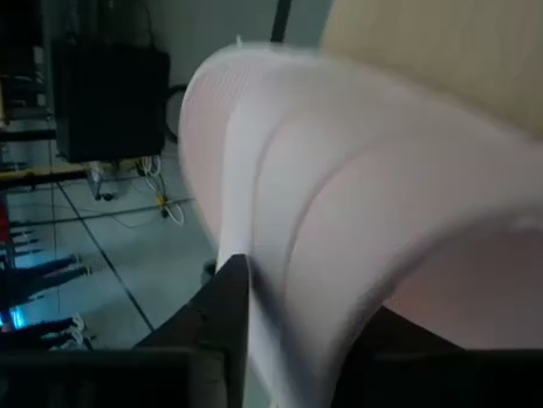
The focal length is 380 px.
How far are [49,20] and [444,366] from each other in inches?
97.99

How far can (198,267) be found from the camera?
2.117 m

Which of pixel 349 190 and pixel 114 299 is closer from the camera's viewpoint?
pixel 349 190

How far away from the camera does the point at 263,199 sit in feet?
0.327

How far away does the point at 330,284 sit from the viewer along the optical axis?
3.01 inches

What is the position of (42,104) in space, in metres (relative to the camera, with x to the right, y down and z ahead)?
(-1.377, -0.596, 2.151)

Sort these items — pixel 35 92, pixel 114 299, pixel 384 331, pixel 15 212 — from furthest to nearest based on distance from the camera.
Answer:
pixel 15 212 > pixel 114 299 > pixel 35 92 > pixel 384 331

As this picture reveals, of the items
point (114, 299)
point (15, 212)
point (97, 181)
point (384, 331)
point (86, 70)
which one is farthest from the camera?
point (15, 212)

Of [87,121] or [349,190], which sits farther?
[87,121]

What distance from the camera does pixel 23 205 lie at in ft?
12.301

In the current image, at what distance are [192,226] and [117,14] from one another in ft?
4.717

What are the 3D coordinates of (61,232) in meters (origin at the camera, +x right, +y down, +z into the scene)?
(-2.306, 0.314, 3.933)

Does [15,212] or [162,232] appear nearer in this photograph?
[162,232]

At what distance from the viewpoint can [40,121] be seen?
2343 millimetres

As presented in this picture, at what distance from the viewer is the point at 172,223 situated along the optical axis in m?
2.242

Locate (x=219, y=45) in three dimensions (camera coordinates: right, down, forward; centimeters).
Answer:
(-23.9, -71.9, 170.7)

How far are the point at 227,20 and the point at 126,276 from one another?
2067mm

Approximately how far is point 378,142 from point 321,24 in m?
1.377

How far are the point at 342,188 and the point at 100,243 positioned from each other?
347.6 cm

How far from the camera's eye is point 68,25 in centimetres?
209.7

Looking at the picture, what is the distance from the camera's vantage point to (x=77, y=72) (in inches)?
68.50

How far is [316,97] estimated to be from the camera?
104 millimetres

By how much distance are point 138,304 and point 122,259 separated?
37.8 centimetres
